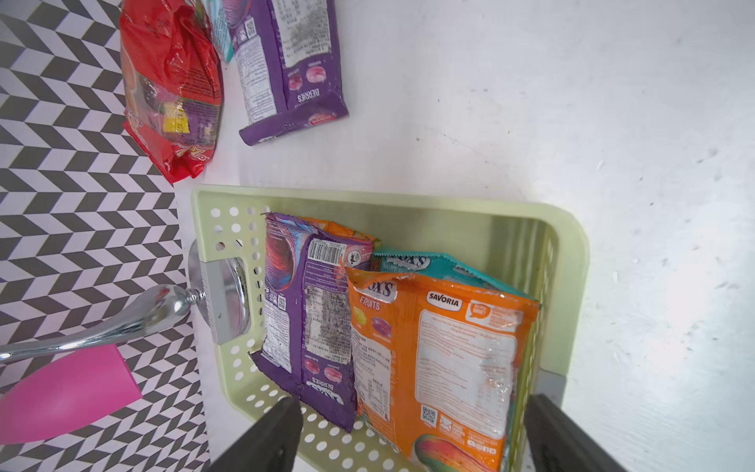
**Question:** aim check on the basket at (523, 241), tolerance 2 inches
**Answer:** no

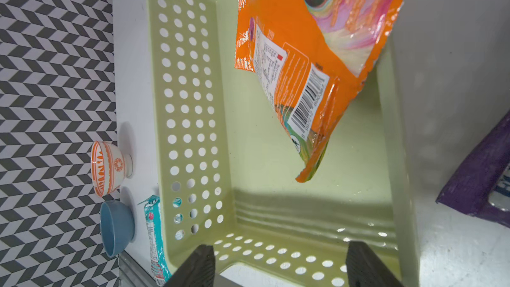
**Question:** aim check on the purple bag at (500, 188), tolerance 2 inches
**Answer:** no

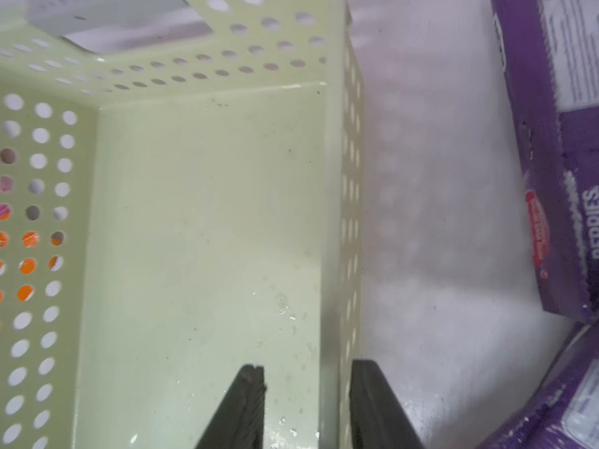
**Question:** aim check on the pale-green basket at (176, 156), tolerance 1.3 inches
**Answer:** no

